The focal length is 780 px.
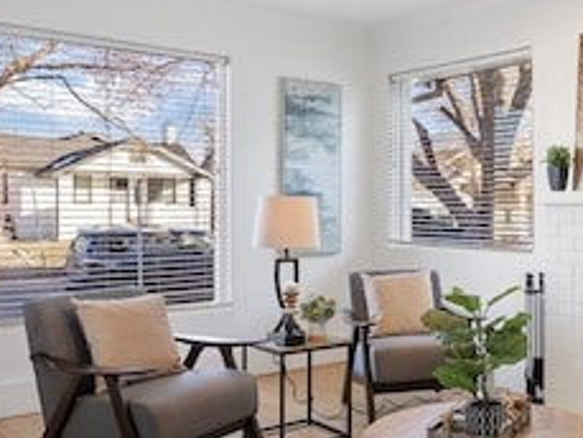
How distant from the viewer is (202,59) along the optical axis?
568 cm

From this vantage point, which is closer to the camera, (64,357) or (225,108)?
(64,357)

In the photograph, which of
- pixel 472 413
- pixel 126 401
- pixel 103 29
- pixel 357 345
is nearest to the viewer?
pixel 472 413

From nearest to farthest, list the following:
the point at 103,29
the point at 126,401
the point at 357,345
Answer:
1. the point at 126,401
2. the point at 357,345
3. the point at 103,29

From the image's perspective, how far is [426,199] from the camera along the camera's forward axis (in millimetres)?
5870

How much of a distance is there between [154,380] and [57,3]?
8.59 ft

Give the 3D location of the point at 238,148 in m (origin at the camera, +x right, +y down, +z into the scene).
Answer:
(-0.34, -0.50, 5.77)

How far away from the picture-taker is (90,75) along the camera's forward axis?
537 centimetres

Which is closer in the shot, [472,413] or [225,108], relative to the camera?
[472,413]

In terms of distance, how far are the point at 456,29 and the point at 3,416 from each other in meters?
3.80

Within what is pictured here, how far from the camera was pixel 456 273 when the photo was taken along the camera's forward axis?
17.9 ft

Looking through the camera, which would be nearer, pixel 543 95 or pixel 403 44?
pixel 543 95

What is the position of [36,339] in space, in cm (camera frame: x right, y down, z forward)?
(-106, 53, 367)

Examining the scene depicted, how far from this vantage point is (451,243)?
5582 mm

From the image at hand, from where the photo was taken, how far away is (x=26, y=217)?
17.0ft

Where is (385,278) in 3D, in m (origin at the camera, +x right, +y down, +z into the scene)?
(0.60, 0.37, 4.84)

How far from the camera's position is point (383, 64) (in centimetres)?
622

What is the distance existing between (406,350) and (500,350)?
1.57 meters

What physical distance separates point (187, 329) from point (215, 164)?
118cm

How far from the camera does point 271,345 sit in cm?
417

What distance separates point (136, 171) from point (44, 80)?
77cm

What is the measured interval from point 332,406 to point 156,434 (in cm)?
177

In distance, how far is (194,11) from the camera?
18.3ft
